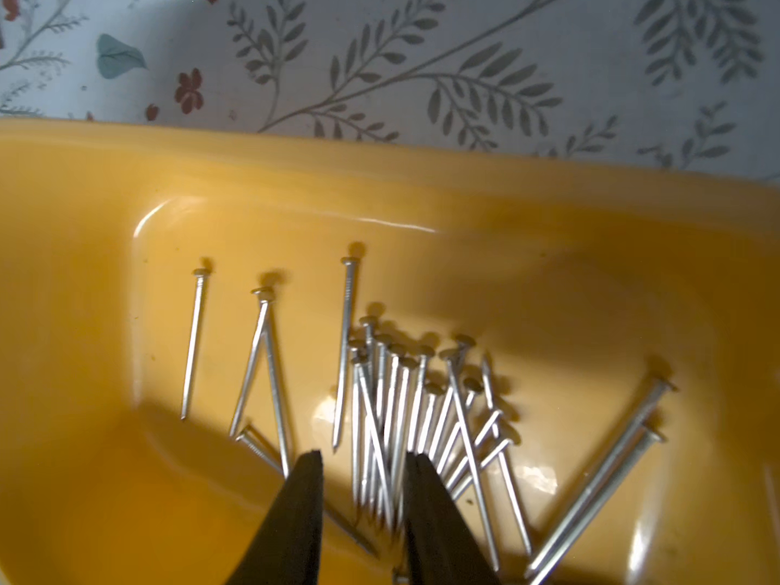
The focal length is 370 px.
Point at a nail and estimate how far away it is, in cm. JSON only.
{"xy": [198, 273], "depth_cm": 15.6}
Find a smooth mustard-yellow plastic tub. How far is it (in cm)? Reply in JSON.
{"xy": [605, 273], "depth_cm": 10.4}
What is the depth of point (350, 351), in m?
0.139
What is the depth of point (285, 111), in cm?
14.1
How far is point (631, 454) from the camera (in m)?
0.109
